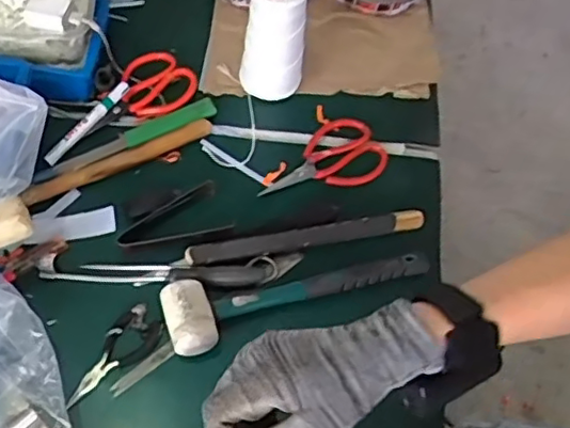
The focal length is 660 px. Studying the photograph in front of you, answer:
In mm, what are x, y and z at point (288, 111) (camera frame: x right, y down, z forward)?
(2, -127, 829)

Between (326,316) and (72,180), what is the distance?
1.084ft

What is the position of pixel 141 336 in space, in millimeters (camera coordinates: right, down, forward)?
(-151, 130, 675)

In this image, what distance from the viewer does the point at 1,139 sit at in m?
0.648

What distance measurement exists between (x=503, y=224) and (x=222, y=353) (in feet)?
3.478

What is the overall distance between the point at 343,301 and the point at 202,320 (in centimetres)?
15.2

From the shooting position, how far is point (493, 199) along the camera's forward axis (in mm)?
1765

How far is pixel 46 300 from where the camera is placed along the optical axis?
0.691 m

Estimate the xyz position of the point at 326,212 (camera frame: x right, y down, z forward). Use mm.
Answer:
(43, -1, 754)

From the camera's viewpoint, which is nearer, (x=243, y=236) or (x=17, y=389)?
(x=17, y=389)

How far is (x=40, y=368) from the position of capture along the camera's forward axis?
59.0 cm

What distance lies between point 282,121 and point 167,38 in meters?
0.235

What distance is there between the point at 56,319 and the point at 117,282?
3.15 inches

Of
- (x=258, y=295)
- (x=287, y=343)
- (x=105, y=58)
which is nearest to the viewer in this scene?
(x=287, y=343)

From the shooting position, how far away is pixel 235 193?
2.485ft

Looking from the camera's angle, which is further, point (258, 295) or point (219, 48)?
point (219, 48)

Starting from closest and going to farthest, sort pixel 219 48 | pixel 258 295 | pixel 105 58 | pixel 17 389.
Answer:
pixel 17 389 < pixel 258 295 < pixel 105 58 < pixel 219 48

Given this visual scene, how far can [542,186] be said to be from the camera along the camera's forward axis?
1.806m

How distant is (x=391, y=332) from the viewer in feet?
1.428

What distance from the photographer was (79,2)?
763 mm

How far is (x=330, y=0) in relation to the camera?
3.056 feet

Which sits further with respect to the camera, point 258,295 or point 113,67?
point 113,67

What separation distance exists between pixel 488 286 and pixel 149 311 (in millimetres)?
366
